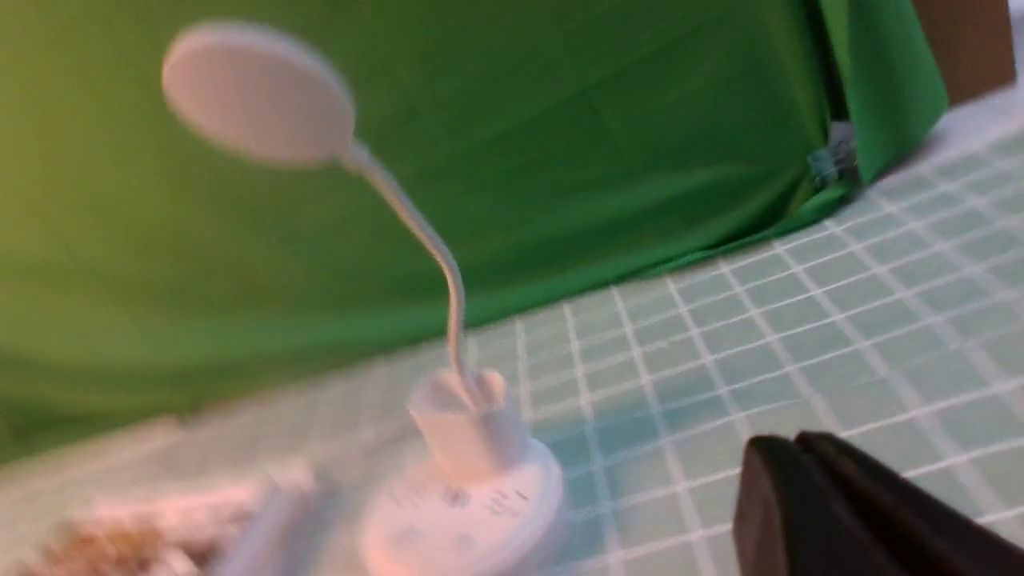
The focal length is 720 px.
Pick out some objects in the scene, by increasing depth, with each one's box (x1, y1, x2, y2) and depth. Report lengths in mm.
- white desk lamp: [162, 22, 566, 576], 443 mm
- green cloth: [0, 0, 942, 460], 612 mm
- brown cardboard box: [914, 0, 1016, 104], 651 mm

